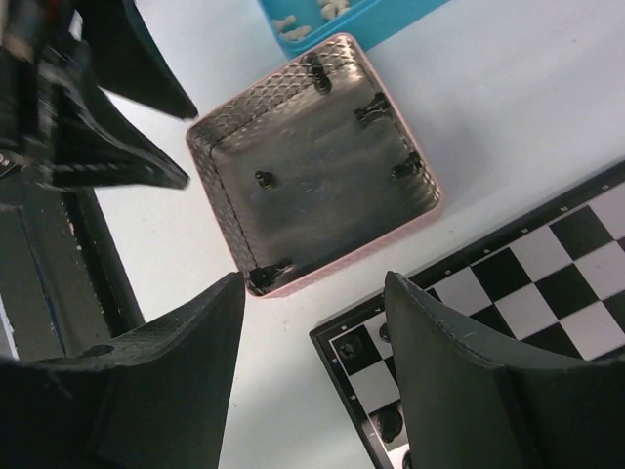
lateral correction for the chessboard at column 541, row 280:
right
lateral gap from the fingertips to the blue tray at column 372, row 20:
5 cm to the right
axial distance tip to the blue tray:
26 cm
